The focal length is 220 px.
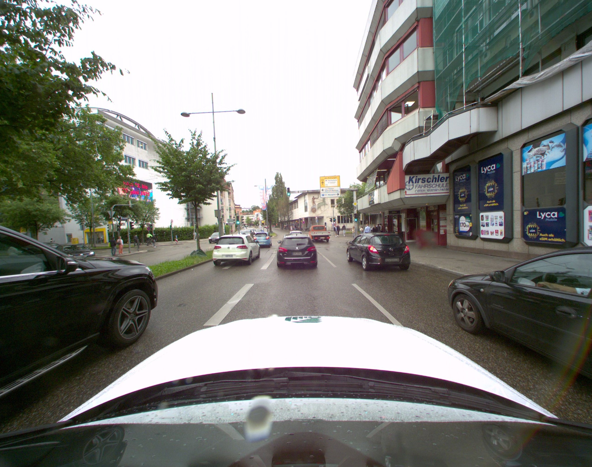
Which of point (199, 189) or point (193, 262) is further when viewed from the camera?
point (199, 189)

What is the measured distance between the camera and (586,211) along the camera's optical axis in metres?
6.45

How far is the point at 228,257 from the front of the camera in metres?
10.0

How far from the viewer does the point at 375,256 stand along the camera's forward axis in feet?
26.3

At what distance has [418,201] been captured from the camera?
13.3 m

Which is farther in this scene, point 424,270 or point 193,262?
point 193,262

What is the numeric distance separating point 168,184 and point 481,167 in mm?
15613

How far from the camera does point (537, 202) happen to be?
7.98 meters

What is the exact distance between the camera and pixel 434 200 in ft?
43.6

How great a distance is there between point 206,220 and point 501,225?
2992 inches

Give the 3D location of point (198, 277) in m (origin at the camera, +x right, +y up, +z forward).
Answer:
(-3.57, -1.57, 7.75)

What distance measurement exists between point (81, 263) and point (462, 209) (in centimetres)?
1455

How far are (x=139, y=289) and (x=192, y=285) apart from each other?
3.35 meters

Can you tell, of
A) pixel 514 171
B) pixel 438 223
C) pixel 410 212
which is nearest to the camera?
pixel 514 171

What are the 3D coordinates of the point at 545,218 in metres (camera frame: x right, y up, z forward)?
(8.41, 0.47, 7.59)

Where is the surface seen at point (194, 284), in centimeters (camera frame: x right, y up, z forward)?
(-321, -156, 675)

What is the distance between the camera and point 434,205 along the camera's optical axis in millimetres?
15833

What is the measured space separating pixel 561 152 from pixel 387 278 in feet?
21.9

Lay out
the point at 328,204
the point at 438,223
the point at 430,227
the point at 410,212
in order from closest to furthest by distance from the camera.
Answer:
the point at 438,223 < the point at 430,227 < the point at 410,212 < the point at 328,204

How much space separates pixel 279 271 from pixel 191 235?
1635 inches

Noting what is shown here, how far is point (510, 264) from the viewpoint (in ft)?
9.13

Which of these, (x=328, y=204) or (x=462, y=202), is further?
(x=328, y=204)

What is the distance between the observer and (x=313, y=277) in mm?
7401
